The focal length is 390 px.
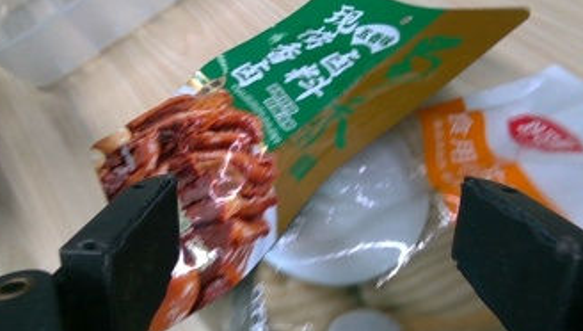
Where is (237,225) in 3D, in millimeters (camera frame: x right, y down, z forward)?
(-27, 29, 190)

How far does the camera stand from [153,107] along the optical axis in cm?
27.5

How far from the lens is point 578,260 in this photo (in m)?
0.062

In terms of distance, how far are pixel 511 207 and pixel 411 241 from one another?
0.090 meters

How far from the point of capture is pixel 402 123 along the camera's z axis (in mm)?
201

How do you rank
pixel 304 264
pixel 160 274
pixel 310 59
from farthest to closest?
pixel 310 59 > pixel 304 264 > pixel 160 274

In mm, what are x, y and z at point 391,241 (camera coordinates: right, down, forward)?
(43, 33, 168)

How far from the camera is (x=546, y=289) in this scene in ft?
0.225

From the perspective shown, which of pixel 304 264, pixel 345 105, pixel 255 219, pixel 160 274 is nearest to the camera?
pixel 160 274

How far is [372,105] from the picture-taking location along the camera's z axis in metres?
0.197

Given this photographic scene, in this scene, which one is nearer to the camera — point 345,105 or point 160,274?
point 160,274

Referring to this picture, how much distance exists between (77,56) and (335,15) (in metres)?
0.198

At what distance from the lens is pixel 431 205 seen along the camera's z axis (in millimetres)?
174

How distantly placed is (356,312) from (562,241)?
100 millimetres

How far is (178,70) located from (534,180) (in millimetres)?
237

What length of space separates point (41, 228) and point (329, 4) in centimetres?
25.1

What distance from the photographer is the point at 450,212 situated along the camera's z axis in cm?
17.0

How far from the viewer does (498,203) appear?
82 mm

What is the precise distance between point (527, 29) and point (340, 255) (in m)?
0.203

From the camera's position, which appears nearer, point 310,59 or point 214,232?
point 214,232

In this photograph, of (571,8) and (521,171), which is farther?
(571,8)

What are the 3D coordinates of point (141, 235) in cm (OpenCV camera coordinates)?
(-2.9, 1.4, 7.4)

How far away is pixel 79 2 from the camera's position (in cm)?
26.2
